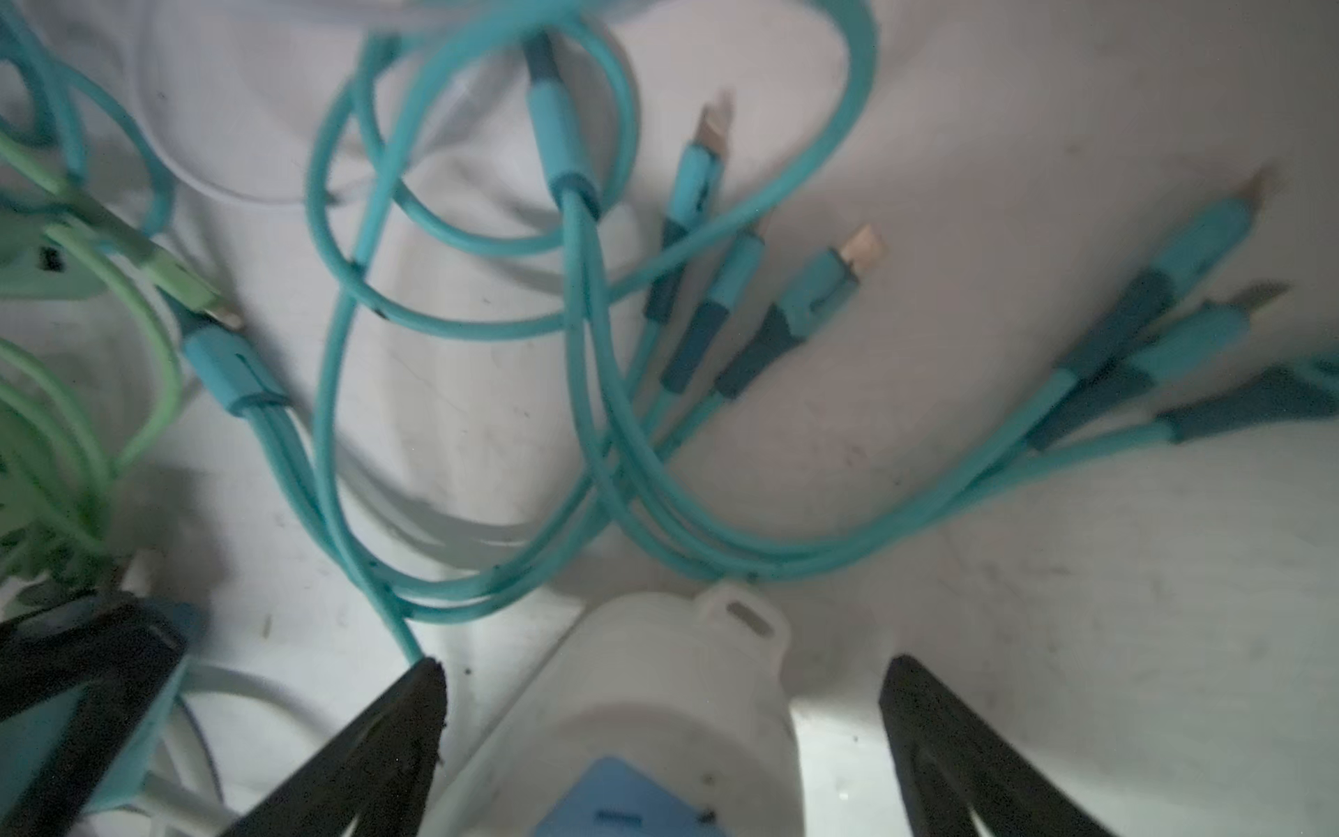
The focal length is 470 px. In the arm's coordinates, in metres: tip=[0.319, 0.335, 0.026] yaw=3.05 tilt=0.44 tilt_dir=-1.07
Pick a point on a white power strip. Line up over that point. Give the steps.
White power strip: pixel (653, 696)
Going straight down, the gripper lands at: (662, 679)
Offset right in the image ≈ 0.002 m
Offset up in the image ≈ 0.007 m (measured parallel to the ground, though from here the point appears below the landing spot)
Image right, in the arm's axes = (cos(yaw), sin(yaw)) = (cos(3.05), sin(3.05)) = (-0.996, 0.091)
Image up, in the arm's axes = (-sin(yaw), cos(yaw)) = (-0.091, -0.996)
Move = offset right × image right + offset up × image up = 0.002 × (-0.996, 0.091) + 0.007 × (-0.091, -0.996) = (-0.003, -0.007) m
Goal = tip + move = (0.319, 0.335) + (-0.003, -0.007) = (0.316, 0.328) m
Distance to move = √((-0.003)² + (-0.007)²) = 0.008 m
Lined up to begin with (within 0.02 m)? 0.008 < 0.02, so yes
